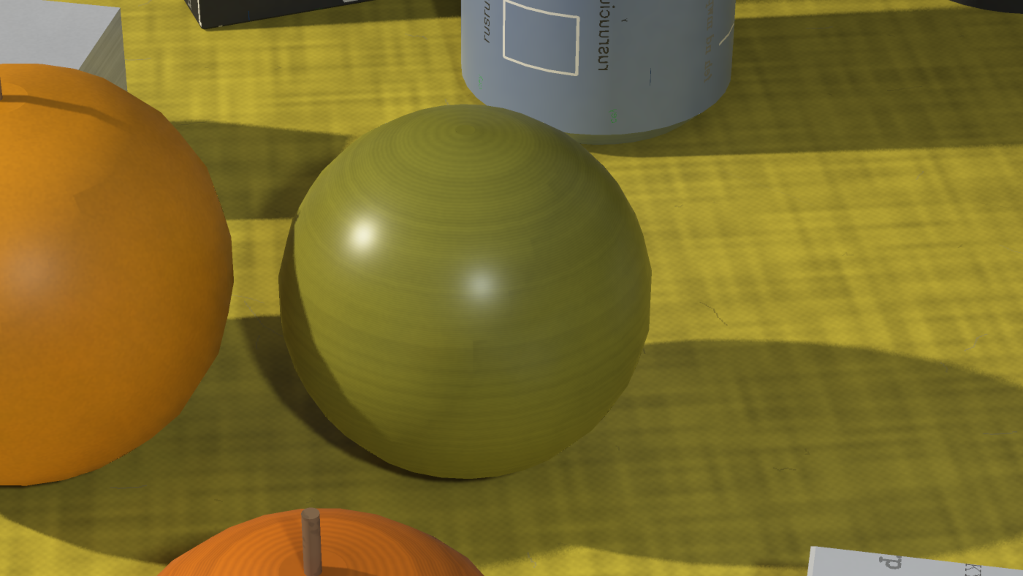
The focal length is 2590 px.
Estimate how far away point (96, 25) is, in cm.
54.7
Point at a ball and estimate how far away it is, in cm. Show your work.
Position in the image: (465, 292)
Edge pixels: (456, 477), (472, 105)
Apparent span = √((472 − 456)² + (477 − 105)²) = 372 px
Physical span ≈ 6.5 cm
Depth = focal length × physical span / apparent span = 2590 × 6.5 / 372 = 45.3 cm
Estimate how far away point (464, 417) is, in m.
0.44
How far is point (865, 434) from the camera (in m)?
0.48
